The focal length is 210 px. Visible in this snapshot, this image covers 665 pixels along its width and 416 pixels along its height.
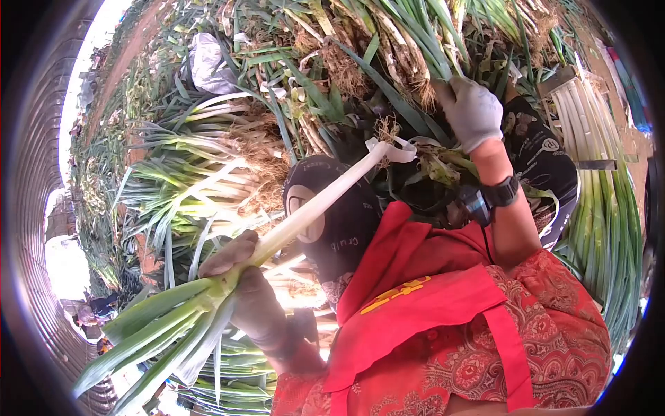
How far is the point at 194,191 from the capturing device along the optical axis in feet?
2.070

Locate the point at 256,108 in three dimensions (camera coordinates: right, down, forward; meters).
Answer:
(-0.302, -0.361, 0.698)

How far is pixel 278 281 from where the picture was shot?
70.5 cm

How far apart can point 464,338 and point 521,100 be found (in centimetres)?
67.9

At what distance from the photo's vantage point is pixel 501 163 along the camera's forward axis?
8.64 inches

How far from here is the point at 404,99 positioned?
47.0 centimetres

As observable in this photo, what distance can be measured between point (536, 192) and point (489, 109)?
243 mm

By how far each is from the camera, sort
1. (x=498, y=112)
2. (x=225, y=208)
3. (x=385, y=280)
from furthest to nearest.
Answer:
1. (x=225, y=208)
2. (x=385, y=280)
3. (x=498, y=112)

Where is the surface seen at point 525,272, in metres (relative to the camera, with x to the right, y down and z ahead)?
(0.268, 0.096, 0.202)

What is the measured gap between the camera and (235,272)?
0.622 feet

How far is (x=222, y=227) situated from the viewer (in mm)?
724

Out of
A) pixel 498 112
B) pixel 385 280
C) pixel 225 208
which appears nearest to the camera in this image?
pixel 498 112

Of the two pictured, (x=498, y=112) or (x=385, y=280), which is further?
(x=385, y=280)

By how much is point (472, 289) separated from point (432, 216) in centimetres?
32.8

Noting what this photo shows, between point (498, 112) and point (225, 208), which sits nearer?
point (498, 112)

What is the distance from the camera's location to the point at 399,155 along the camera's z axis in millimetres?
367

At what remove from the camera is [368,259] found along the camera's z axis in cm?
32.7

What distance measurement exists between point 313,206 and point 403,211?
179 mm

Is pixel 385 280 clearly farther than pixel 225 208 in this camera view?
No

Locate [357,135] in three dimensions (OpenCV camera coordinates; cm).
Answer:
(6.0, -20.7, 60.8)

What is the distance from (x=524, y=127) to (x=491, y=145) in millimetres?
343

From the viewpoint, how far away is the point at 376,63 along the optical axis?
1.577 ft

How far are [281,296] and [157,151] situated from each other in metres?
0.775
